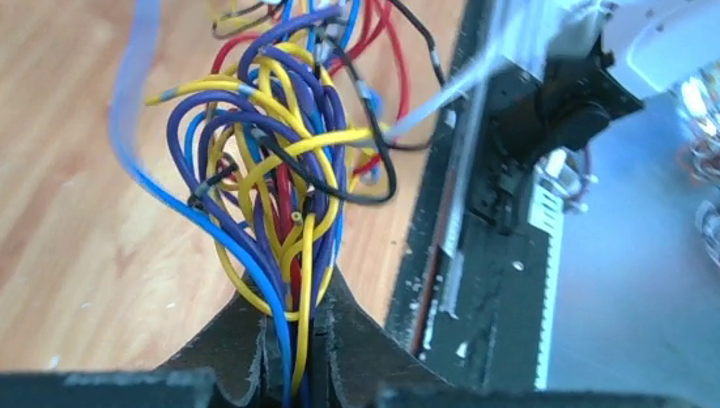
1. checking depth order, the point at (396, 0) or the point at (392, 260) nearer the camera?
the point at (392, 260)
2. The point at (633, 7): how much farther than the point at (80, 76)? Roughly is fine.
0.07 meters
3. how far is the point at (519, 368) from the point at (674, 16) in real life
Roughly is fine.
0.30 meters
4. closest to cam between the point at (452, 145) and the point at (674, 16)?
the point at (674, 16)
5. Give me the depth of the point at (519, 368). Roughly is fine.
0.50 meters
